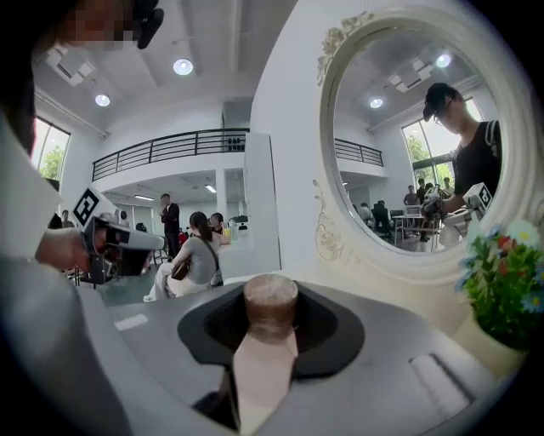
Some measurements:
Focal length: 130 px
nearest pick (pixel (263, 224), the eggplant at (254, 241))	eggplant not found
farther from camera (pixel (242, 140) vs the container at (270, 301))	pixel (242, 140)
